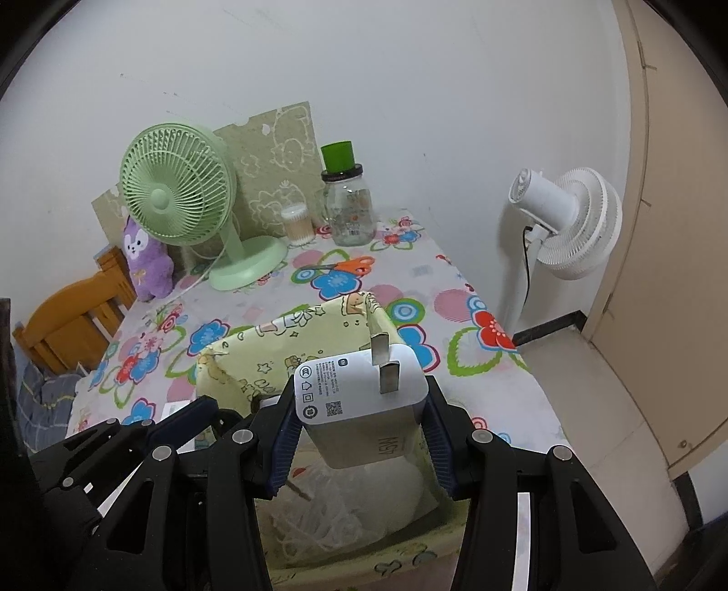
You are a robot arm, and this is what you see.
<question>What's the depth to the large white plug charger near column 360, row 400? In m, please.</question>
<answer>About 0.091 m.</answer>
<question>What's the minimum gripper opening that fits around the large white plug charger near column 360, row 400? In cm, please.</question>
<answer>About 4.4 cm.</answer>
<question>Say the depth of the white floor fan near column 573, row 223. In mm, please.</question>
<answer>About 462 mm.</answer>
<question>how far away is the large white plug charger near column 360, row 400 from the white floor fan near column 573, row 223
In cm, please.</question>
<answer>About 63.7 cm.</answer>
